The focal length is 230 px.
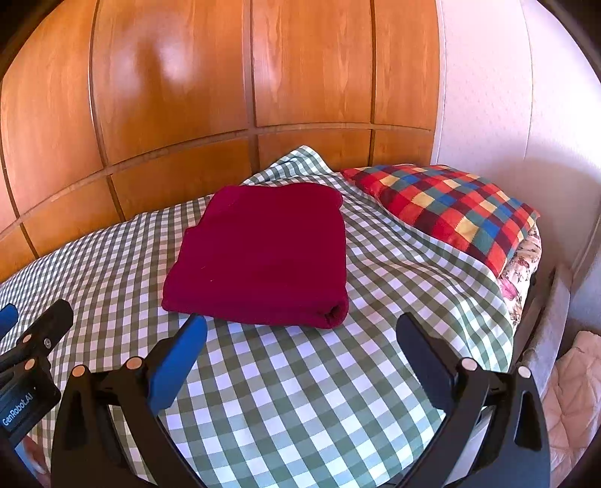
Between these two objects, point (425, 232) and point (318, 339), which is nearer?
point (318, 339)

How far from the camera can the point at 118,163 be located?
1.383 ft

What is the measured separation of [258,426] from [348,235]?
0.33m

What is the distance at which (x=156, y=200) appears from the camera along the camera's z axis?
1.752ft

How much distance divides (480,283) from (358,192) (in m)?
0.37

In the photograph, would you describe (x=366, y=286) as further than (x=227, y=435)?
Yes

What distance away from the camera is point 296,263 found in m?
0.25

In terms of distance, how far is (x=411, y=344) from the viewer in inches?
3.41

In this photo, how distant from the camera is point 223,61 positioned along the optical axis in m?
0.41

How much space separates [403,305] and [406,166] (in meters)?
0.54

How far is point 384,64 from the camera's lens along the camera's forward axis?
628mm

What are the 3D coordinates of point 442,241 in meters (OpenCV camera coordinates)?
(0.249, -0.013, 0.335)

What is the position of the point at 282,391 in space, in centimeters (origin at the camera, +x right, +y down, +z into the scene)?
(-1.4, 12.8, 17.5)

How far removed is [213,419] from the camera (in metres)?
0.15

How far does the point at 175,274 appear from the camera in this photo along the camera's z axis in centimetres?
21.6

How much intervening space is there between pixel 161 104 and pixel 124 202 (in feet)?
0.91

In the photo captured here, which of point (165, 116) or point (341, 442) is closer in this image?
point (341, 442)

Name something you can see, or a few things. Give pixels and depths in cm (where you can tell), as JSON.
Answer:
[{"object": "wall", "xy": [507, 94]}, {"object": "multicoloured checked pillow", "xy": [451, 210], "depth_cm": 36.5}, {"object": "dark red garment", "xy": [263, 255], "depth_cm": 25.0}, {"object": "green-checked bed", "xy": [301, 394], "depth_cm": 17.2}]
